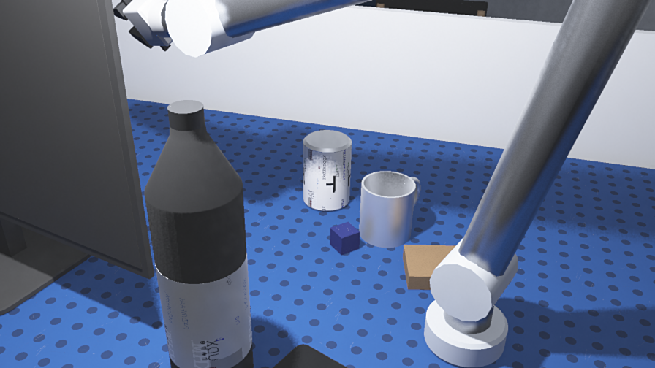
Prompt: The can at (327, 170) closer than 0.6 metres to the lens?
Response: no

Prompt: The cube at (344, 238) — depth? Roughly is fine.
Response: ~0.85 metres

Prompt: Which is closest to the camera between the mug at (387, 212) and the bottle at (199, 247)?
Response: the bottle

